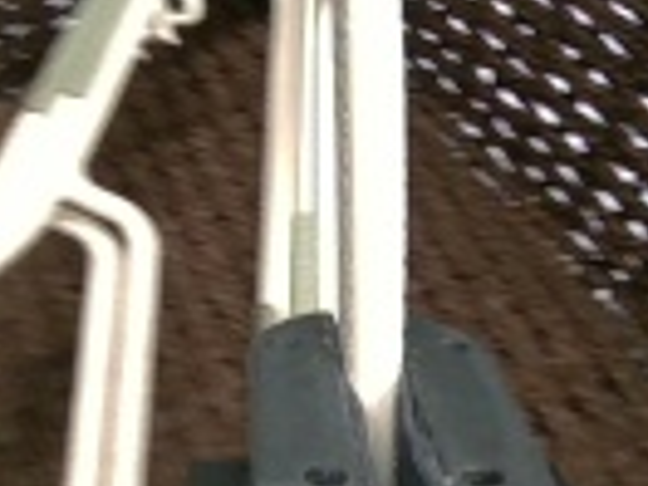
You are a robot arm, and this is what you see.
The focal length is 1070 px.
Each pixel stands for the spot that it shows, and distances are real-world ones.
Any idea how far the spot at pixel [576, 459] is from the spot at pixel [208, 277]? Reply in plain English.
About 0.110 meters.

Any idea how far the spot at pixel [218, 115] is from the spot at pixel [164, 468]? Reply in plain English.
About 0.121 meters.

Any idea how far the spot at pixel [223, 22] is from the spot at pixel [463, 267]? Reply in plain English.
About 0.121 meters.

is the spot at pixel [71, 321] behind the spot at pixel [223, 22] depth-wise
no

